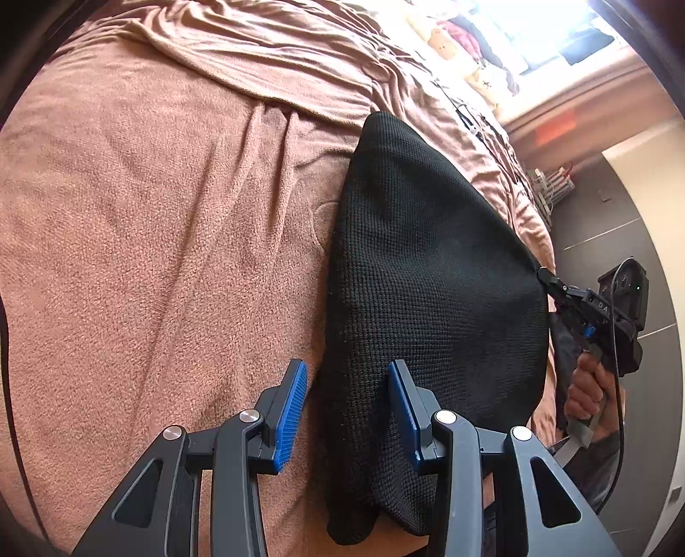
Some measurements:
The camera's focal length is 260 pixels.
I'd like to know which is nearer the camera: the surface at column 374, row 275 or the surface at column 180, row 271.

surface at column 180, row 271

Distance of the surface at column 276, row 132 from the lens? Give it in cm. Number only.

17.4

Given the surface at column 412, row 327 and the surface at column 192, row 234, return the one farther from the camera.

surface at column 412, row 327

I need to know which is nearer the camera, the surface at column 257, row 97 or the surface at column 306, row 84.

surface at column 257, row 97

How far is the surface at column 276, row 132 away from the surface at column 374, row 275? Give it in cm. Number only.

14.1

need distance the surface at column 180, row 271 to the surface at column 257, row 97
Give it in cm. Number only.

17.1

Tell me the distance between the surface at column 306, row 84 and the surface at column 412, row 327. Give it in cm. Number only.

28.7

